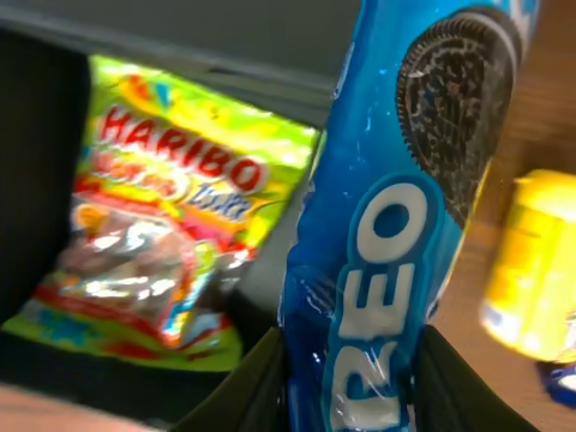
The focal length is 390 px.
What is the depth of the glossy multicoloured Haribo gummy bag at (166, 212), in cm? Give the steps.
Actual size ≈ 17.2 cm
Edge pixels: (120, 356), (207, 89)
Apparent size = sqrt((207 - 120)^2 + (356 - 89)^2) = 281 px
Depth = focal length * actual size / apparent size = 390 * 17.2 / 281 = 23.9 cm
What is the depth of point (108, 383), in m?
0.22
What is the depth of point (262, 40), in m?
0.23
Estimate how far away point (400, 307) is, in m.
0.08
